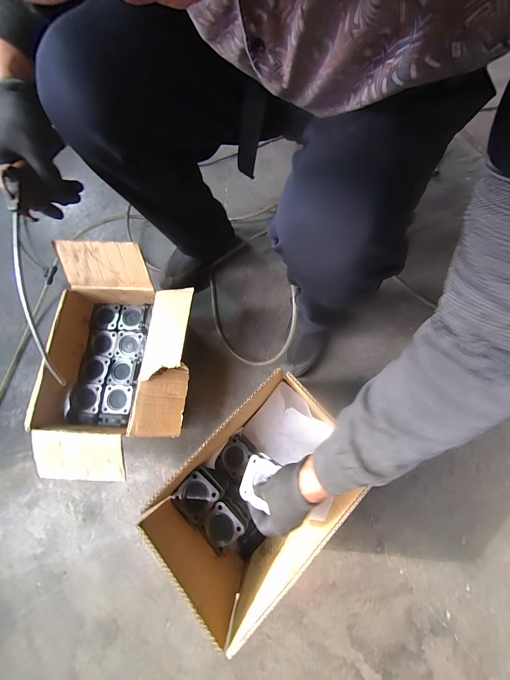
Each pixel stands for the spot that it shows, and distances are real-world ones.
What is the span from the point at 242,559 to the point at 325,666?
303 millimetres

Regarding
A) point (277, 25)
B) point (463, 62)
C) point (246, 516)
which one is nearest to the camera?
point (463, 62)

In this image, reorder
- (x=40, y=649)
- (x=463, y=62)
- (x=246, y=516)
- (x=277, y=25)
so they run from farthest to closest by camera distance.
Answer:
(x=40, y=649)
(x=246, y=516)
(x=277, y=25)
(x=463, y=62)

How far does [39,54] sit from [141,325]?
1.540 ft

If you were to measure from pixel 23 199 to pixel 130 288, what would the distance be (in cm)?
25.8

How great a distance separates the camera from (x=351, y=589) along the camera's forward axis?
0.56 meters

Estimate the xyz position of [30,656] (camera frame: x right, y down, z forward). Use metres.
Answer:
(-0.499, 0.703, 0.549)

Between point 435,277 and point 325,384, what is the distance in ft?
1.43

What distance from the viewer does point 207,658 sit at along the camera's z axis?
52.2cm

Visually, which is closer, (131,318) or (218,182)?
(131,318)

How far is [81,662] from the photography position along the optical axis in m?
0.54

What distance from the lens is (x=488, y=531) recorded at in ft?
1.88

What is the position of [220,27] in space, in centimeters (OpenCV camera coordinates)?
(-3.0, -27.1, 21.5)

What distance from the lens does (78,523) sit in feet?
1.99

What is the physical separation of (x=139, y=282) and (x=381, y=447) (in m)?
0.55

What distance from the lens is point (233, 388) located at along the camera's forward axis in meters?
0.68

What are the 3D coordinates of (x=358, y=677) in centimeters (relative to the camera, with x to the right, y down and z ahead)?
(21.4, 70.0, 51.3)

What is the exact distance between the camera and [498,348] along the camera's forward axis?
0.18 meters

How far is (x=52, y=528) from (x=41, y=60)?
87.5 centimetres

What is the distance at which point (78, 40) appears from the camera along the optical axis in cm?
23.9

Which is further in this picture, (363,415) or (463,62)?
(363,415)

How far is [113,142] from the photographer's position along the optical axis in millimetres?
279

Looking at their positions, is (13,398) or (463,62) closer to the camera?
(463,62)
